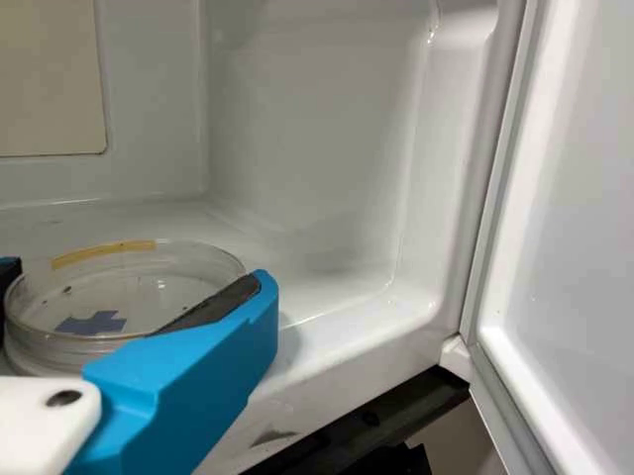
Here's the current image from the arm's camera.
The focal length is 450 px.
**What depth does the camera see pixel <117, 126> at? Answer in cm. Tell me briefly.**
32.3cm from the camera.

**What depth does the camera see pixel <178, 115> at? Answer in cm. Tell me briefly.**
Its depth is about 34.0cm.

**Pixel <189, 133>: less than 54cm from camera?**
yes

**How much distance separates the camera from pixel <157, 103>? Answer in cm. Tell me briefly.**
Roughly 33.0cm from the viewpoint.

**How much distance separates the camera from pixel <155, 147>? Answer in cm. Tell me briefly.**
34.0cm or so.

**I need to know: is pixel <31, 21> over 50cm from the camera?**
no

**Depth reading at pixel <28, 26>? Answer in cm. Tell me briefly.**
It's about 27.6cm away.

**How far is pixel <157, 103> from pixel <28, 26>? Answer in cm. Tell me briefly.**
It comes to 8.8cm.

